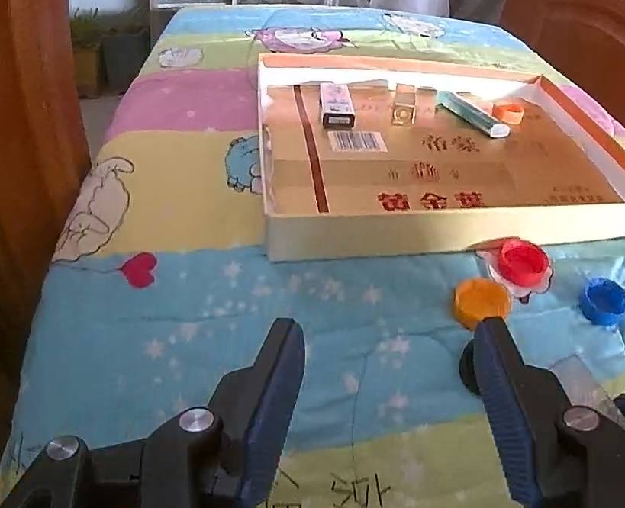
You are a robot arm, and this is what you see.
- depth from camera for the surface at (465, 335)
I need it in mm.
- approx. 230 mm
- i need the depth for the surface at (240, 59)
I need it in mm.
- approx. 469 mm
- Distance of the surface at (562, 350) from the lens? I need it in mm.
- approx. 221 mm
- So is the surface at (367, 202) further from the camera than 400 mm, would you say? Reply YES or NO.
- NO
